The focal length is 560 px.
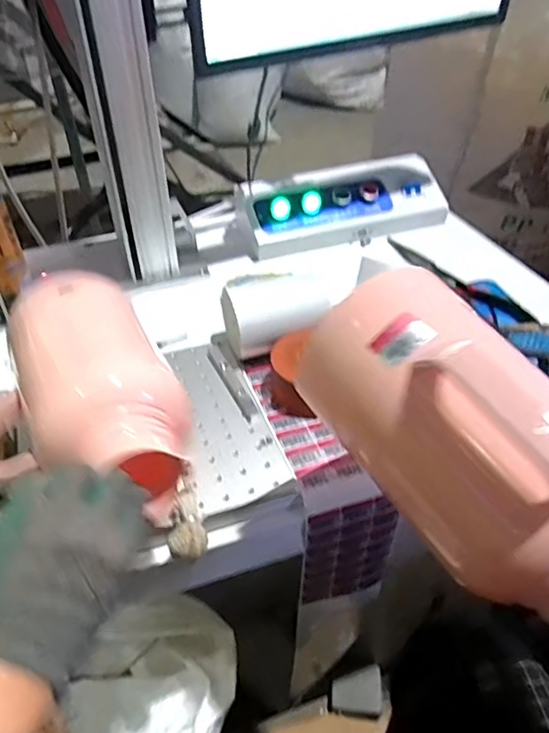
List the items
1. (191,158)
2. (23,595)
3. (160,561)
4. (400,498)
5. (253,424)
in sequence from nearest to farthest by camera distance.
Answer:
(23,595) < (400,498) < (160,561) < (253,424) < (191,158)

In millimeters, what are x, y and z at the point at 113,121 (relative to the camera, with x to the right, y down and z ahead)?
(-187, -283, 661)

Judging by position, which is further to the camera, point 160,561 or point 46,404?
point 160,561

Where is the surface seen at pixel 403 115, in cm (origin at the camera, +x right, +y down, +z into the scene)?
(33.2, -64.5, 151.9)

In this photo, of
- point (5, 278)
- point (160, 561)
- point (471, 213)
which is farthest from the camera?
point (471, 213)

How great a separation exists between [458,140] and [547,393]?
1096 mm

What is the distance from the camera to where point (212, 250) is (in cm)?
88.9

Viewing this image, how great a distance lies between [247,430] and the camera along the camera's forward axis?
574mm

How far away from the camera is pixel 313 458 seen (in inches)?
21.65

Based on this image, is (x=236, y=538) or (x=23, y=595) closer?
(x=23, y=595)

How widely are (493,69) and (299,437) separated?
93.9 centimetres

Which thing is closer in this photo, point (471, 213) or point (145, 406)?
point (145, 406)

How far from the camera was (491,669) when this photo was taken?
1.511 feet

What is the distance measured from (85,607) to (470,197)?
4.064 feet

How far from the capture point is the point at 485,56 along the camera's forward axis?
114.4 centimetres

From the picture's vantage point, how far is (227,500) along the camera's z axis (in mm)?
509

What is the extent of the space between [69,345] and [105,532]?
8.10 inches

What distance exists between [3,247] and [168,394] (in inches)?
14.84

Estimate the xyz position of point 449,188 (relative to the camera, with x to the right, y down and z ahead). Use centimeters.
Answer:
(39.9, -40.6, 134.2)

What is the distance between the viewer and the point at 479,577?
1.084 ft

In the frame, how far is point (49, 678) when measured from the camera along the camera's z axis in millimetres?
305

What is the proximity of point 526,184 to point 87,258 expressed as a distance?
0.92m

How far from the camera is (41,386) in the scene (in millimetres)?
439
